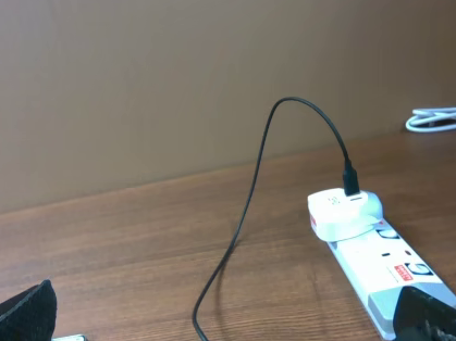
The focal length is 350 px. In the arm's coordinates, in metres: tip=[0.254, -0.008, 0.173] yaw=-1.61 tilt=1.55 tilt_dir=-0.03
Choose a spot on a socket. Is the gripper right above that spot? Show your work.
Socket: at (386, 264)
Spot straight below the gripper: below the picture
Gap right in the picture ≈ 0.112 m
Gap up in the picture ≈ 0.178 m
Picture right, in the arm's axes = (cos(yaw), sin(yaw)) = (cos(-1.61), sin(-1.61)) = (-0.039, -0.999)
Picture up, in the arm's axes = (-sin(yaw), cos(yaw)) = (0.999, -0.039)
Move = gap right * picture right + gap up * picture up = 0.112 * (-0.039, -0.999) + 0.178 * (0.999, -0.039) = (0.173, -0.119) m
Target = tip + move = (0.254, -0.008) + (0.173, -0.119) = (0.427, -0.127) m
Distance to move = sqrt(0.173^2 + (-0.119)^2) = 0.210 m
Lined up (within 0.02 m)? 0.210 >= 0.02, so no
